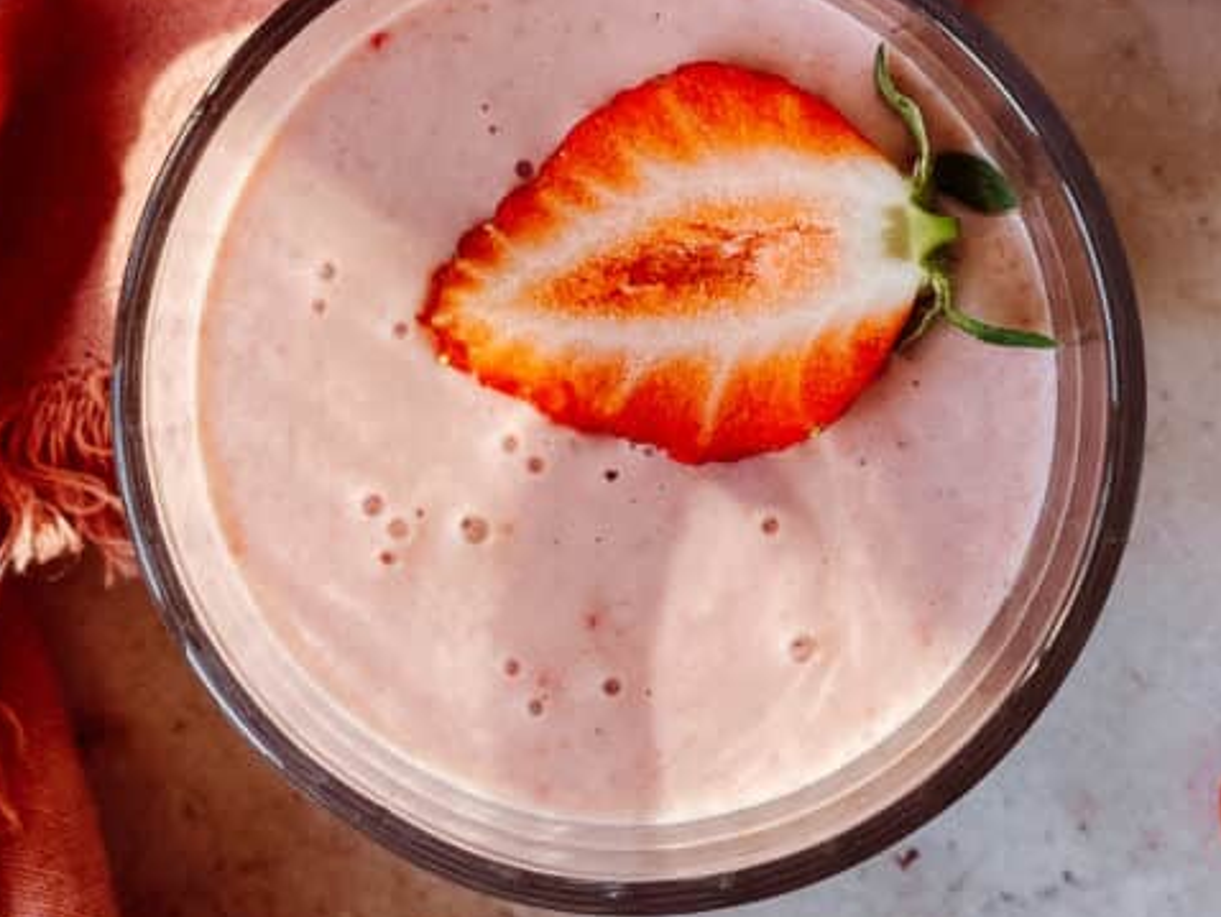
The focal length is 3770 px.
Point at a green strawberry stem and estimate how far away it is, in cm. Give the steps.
Position in the image: (938, 228)
Opposite edges: (885, 47), (979, 343)
Apparent size = √((979 - 885)² + (343 - 47)²) = 311 px
Actual size ≈ 2.5 cm
Distance = focal length × actual size / apparent size = 3770 × 2.5 / 311 = 30.3 cm
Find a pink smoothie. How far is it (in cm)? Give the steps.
Position in the image: (542, 517)
Opposite edges: (297, 85), (856, 752)
Apparent size = √((856 - 297)² + (752 - 85)²) = 870 px
Actual size ≈ 7.0 cm
Distance = focal length × actual size / apparent size = 3770 × 7.0 / 870 = 30.3 cm
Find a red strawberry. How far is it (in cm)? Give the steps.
Position in the image: (708, 266)
Opposite edges: (427, 330), (1012, 197)
Apparent size = √((1012 - 427)² + (330 - 197)²) = 600 px
Actual size ≈ 4.8 cm
Distance = focal length × actual size / apparent size = 3770 × 4.8 / 600 = 30.2 cm
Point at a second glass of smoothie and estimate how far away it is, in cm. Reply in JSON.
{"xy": [555, 524], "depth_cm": 30.4}
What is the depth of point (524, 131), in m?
0.31
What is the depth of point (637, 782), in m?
0.30
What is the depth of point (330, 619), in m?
0.31
